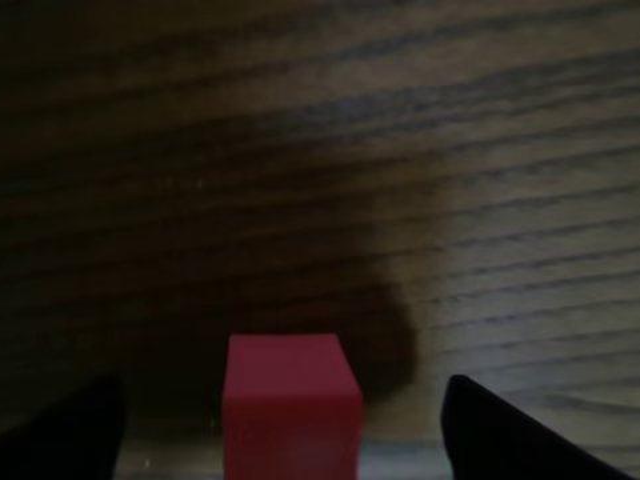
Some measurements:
Q1. Between point (164, 300) and point (312, 411), which is nearer the lens? Reply in plain English.
A1. Between point (312, 411) and point (164, 300), the one that comes first in depth is point (312, 411).

Q2. Is point (339, 448) further back in the scene than point (67, 328)?
A2. No.

Q3. What's the camera's distance to point (523, 130)? Reply in plain English.
A3. The distance from the camera to point (523, 130) is 0.108 meters.

Q4. Compute the depth of point (291, 26) in camera coordinates. Reply in plain English.
A4. The scene depth at point (291, 26) is 0.093 meters.

Q5. Point (202, 159) is how far from the camera? Reply in plain English.
A5. The camera sees point (202, 159) at a depth of 0.095 meters.

Q6. Roughly how far is point (523, 130) from point (339, 448) in the actual scene? Reply in plain English.
A6. The straight-line distance between point (523, 130) and point (339, 448) is 0.083 meters.

